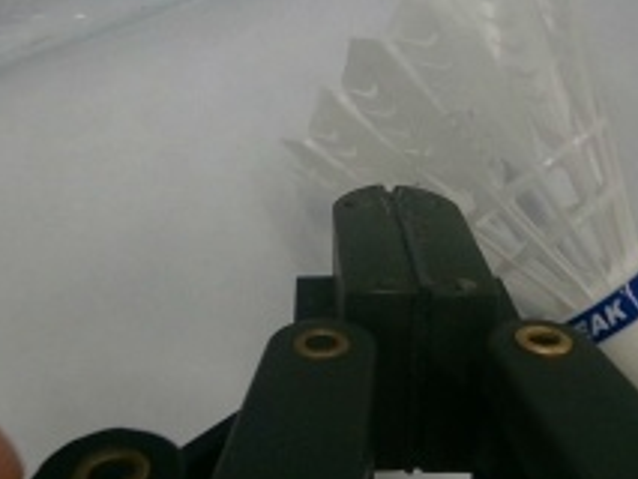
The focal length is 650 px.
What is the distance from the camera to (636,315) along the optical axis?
0.104 m

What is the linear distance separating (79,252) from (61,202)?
1.5 cm

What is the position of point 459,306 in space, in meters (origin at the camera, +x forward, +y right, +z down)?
(0.081, 0.018, 0.008)

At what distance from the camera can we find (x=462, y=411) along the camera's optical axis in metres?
0.083

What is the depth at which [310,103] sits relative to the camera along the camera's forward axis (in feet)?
0.539

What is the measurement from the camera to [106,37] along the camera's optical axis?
17.8 cm

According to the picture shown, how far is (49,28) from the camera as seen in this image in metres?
0.181

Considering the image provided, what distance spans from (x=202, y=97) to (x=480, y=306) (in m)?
0.109

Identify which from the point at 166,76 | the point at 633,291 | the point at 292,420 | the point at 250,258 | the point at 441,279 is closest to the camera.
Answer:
the point at 292,420

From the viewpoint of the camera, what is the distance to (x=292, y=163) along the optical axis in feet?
0.511

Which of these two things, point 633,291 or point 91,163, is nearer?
point 633,291

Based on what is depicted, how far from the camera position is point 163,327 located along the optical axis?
0.140 meters

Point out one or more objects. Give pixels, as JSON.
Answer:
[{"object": "shuttlecock", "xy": [525, 181]}]

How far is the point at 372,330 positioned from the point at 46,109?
0.124m

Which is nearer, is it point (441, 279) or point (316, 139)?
point (441, 279)

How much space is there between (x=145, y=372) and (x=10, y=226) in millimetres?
51

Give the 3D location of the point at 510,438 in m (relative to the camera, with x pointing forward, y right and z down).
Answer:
(0.068, 0.021, 0.021)

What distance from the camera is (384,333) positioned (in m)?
0.083
